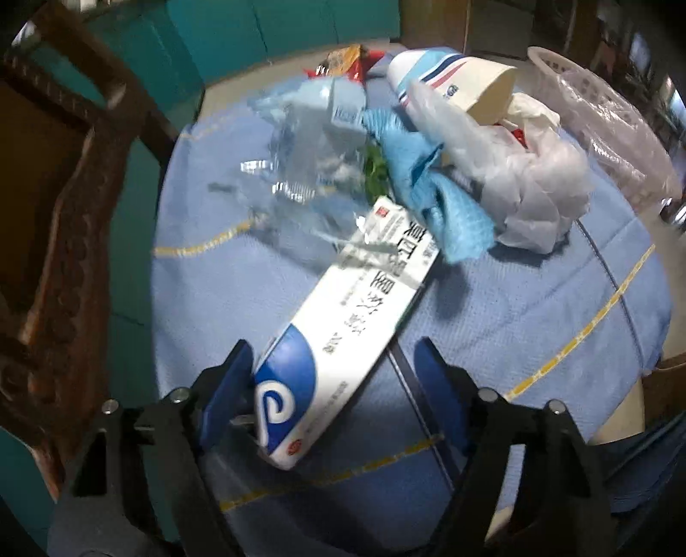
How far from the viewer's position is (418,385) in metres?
0.106

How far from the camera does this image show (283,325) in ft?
0.412

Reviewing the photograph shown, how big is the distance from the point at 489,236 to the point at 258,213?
0.127 meters

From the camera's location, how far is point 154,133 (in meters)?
0.183

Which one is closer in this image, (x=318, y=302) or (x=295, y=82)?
(x=318, y=302)

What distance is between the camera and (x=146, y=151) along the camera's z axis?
190mm

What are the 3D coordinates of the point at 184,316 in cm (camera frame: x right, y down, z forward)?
(-8.2, 2.2, 12.9)

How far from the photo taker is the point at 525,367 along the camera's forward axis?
0.098 meters

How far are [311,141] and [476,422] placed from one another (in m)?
0.136

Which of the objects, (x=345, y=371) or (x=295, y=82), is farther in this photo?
(x=295, y=82)

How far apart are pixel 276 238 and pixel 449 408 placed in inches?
4.72

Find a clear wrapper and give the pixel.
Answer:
[309,172]

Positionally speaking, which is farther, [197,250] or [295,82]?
[295,82]

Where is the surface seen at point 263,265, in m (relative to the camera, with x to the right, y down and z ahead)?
(-0.037, -0.006, 0.140)

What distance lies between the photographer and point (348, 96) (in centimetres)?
12.9

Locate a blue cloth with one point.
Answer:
[429,184]

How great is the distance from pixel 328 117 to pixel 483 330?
13.2cm

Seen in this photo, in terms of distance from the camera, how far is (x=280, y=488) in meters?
0.093

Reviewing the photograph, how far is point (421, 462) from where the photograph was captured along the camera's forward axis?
0.091 meters
